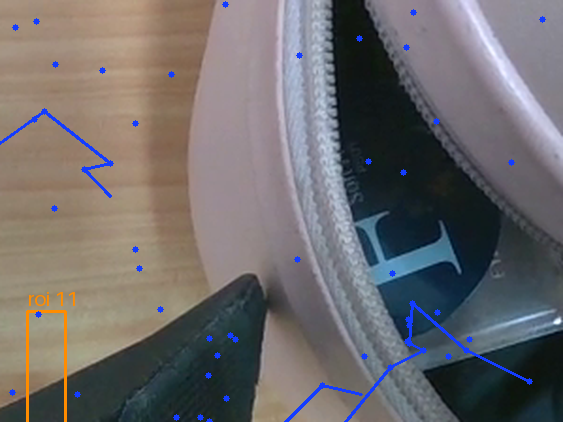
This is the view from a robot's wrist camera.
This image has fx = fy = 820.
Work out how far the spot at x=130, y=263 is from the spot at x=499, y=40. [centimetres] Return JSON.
{"estimate_cm": 14.3}
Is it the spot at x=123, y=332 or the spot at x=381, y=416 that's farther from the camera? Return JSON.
{"estimate": "spot at x=123, y=332"}
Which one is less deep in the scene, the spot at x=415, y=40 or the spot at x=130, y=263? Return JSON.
{"estimate": "spot at x=415, y=40"}
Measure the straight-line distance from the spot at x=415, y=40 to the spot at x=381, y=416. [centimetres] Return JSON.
{"estimate_cm": 6.0}
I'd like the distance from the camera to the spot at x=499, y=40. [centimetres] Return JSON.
{"estimate_cm": 11.2}
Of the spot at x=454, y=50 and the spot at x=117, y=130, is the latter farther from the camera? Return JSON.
{"estimate": true}
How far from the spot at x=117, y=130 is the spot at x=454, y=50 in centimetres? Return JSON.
{"estimate_cm": 14.0}
